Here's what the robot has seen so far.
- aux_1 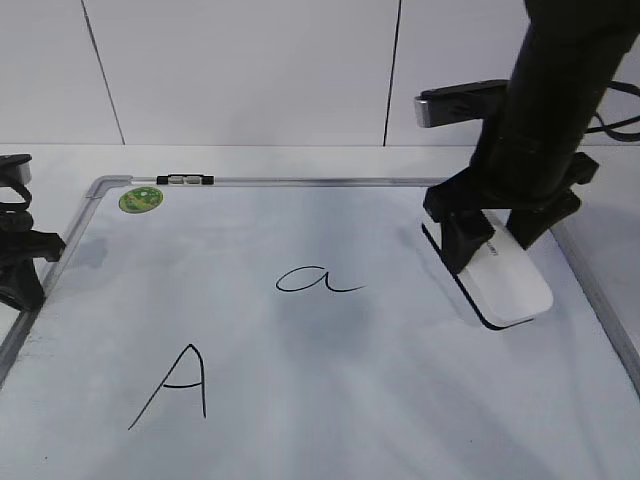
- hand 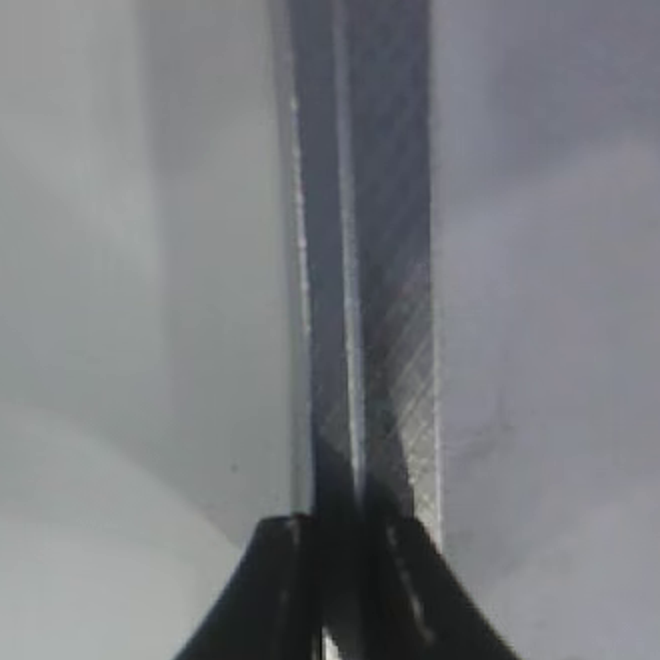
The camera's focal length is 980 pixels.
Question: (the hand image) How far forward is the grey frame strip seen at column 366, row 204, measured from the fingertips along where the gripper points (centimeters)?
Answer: 1.4 centimeters.

